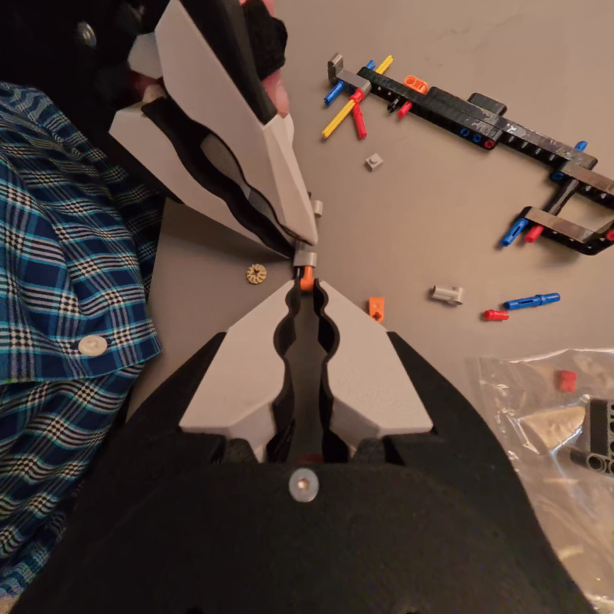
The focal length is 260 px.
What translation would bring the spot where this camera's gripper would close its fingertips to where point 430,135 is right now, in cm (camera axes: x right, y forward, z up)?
(7.8, 1.2, 9.5)

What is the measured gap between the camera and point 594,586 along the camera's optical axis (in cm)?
11.0

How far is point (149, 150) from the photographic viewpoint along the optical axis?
11.8 centimetres

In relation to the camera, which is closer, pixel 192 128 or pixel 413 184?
pixel 192 128

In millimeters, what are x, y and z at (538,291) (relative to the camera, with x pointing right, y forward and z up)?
(123, 137, 8)

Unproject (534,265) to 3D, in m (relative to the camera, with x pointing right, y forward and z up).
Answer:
(0.123, 0.140, 0.023)

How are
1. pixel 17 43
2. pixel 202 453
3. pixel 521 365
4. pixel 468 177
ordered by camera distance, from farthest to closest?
pixel 468 177 → pixel 521 365 → pixel 17 43 → pixel 202 453

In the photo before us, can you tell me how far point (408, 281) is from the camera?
0.149 metres

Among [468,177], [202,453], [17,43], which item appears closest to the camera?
[202,453]

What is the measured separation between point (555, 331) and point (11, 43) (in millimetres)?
263

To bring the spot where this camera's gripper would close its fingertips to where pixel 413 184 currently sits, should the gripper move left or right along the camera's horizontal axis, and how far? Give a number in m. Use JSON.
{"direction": "right", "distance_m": 0.066}

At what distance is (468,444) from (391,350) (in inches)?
1.28

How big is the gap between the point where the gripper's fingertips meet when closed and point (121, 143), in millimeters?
111

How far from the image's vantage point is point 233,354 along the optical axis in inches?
3.30

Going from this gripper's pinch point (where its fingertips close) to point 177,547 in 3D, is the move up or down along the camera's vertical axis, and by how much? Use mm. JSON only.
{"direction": "down", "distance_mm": 54}

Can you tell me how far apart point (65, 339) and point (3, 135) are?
0.402 feet

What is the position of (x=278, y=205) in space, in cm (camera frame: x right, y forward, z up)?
(-1.4, 12.4, 4.9)

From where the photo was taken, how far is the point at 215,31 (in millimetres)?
82

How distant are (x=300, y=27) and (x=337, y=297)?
22.8cm

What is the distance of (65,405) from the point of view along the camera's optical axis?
116mm

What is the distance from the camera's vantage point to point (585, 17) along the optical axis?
0.162 meters

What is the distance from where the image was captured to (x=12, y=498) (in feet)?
0.364

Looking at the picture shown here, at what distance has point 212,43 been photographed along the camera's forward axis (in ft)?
0.276

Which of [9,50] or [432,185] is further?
[432,185]

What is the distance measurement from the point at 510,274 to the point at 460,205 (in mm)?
48

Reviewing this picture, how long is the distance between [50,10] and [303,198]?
104mm

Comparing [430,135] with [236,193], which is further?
[430,135]
